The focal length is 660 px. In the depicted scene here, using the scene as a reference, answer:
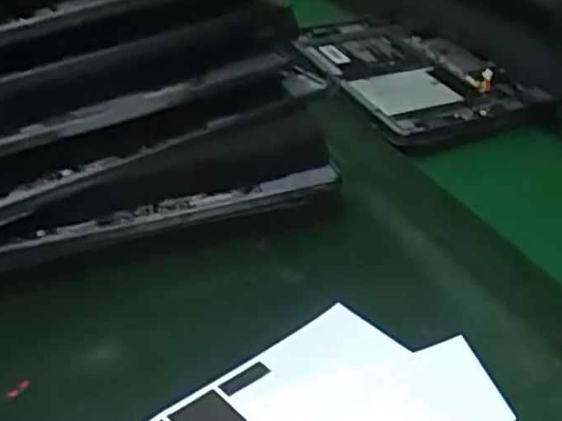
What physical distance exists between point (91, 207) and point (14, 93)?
68mm

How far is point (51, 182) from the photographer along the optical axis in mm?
388

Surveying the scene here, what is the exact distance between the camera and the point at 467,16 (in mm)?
838

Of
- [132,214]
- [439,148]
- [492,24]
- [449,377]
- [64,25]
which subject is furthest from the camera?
[492,24]

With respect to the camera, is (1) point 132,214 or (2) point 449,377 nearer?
(2) point 449,377

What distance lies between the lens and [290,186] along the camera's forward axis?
0.415 meters

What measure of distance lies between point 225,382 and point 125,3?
0.198 metres

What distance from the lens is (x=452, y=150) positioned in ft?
1.678

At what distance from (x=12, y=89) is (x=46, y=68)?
20mm

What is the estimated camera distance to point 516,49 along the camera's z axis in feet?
2.863

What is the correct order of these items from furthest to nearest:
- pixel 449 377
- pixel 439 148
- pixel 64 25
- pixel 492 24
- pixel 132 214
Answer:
pixel 492 24
pixel 439 148
pixel 132 214
pixel 64 25
pixel 449 377

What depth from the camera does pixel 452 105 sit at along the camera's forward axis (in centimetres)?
54.0

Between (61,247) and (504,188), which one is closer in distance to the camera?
(61,247)

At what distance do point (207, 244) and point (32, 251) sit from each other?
0.093 meters

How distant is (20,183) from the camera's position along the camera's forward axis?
0.385 meters

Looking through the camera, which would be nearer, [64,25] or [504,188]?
[64,25]

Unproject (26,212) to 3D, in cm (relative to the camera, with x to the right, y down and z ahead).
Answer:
(-13.4, 0.3, 38.4)

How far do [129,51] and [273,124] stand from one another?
0.096m

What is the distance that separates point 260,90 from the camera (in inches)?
17.19

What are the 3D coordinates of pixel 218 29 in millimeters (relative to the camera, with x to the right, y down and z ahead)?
(-34, -104, 409)

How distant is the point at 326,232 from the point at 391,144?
0.456 ft

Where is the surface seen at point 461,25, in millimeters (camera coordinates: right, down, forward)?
(232, -235, 846)

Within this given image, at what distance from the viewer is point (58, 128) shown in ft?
1.267
